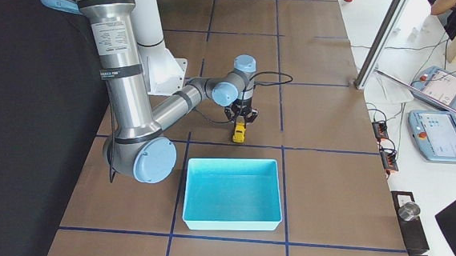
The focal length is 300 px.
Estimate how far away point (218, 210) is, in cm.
107.0
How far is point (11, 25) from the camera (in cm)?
84.0
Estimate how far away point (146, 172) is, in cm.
69.4
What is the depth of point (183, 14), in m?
1.811
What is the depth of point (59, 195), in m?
1.202
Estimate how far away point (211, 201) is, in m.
1.091
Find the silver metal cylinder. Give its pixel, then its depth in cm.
(410, 210), 109.1 cm
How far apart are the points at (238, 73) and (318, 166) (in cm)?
50.2
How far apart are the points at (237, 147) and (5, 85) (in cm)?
80.0
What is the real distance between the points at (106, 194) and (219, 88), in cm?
58.9
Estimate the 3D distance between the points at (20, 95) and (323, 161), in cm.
108.4
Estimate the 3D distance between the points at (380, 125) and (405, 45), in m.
0.789
